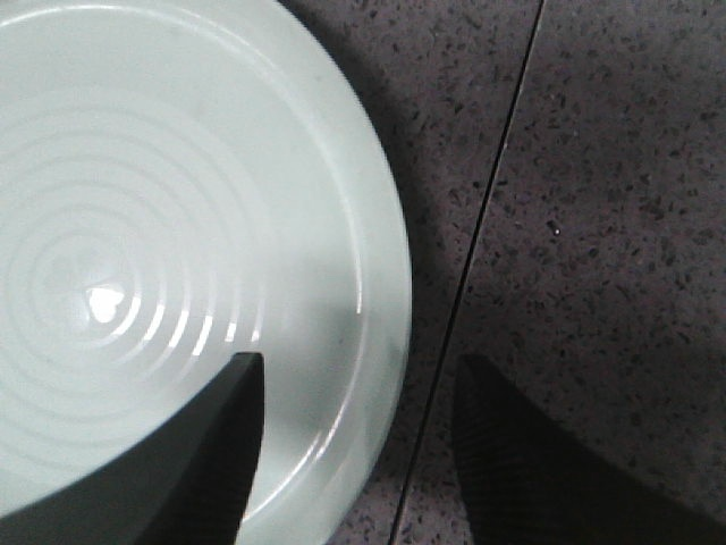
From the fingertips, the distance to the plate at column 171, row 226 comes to 7.4cm.
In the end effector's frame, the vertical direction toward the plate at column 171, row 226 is up.
